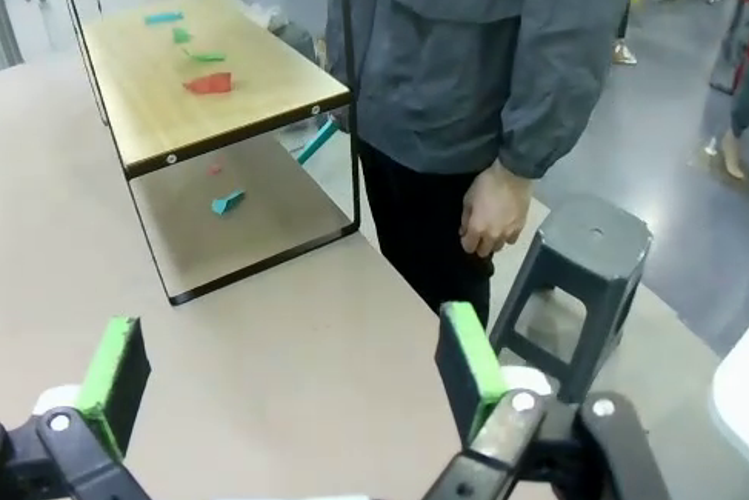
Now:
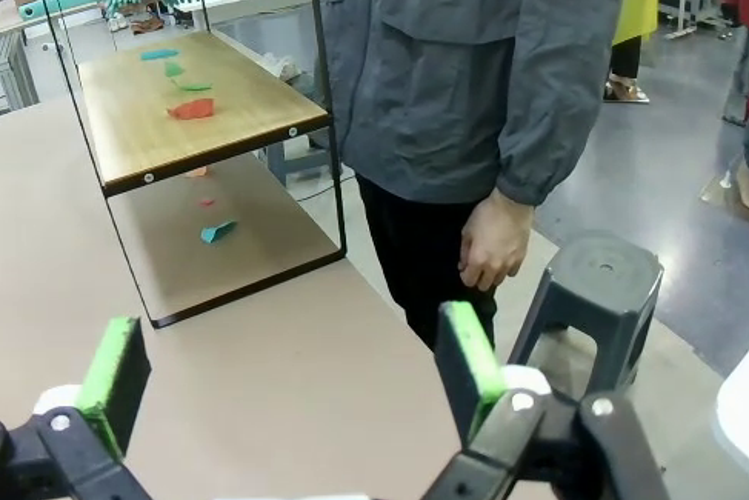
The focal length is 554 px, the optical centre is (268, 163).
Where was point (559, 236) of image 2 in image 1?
[550, 198]
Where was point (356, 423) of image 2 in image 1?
[381, 403]
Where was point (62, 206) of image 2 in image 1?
[63, 175]
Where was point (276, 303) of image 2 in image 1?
[293, 279]
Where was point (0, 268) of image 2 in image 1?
[4, 242]
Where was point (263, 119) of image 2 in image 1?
[285, 95]
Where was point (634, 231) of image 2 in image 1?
[620, 195]
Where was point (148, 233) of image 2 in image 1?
[156, 203]
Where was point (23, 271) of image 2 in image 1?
[29, 245]
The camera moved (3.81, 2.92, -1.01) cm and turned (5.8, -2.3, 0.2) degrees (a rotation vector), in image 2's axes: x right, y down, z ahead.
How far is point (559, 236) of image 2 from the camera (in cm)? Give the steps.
In image 1: (550, 198)
Lens distortion: too large to triangulate
Depth by eye ≈ 169.2 cm
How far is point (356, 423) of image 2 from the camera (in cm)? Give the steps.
In image 1: (381, 403)
Lens distortion: too large to triangulate
Depth by eye ≈ 38.0 cm
